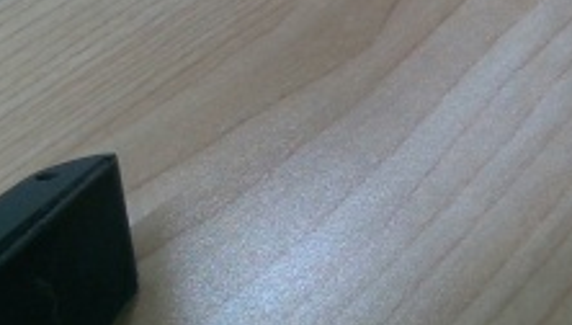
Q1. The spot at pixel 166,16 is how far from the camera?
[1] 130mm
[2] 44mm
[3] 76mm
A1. [1]

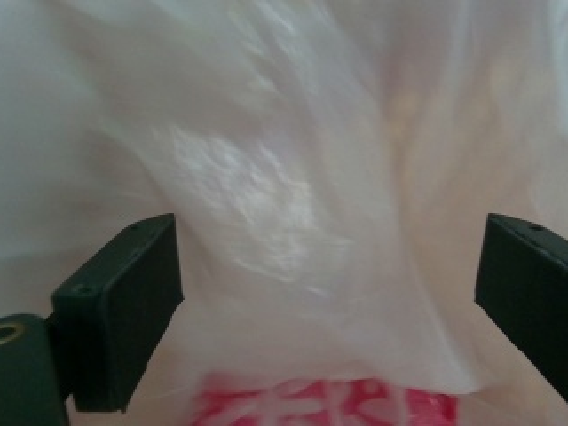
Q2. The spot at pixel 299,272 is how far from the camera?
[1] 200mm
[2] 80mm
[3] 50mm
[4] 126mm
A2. [1]

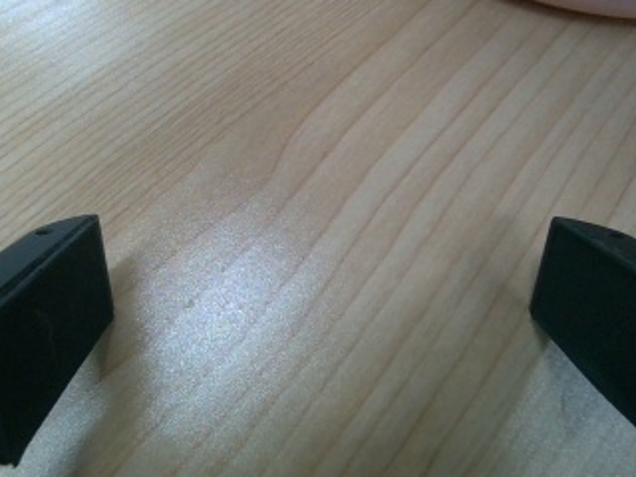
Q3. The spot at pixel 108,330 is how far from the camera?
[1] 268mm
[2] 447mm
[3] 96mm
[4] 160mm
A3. [3]

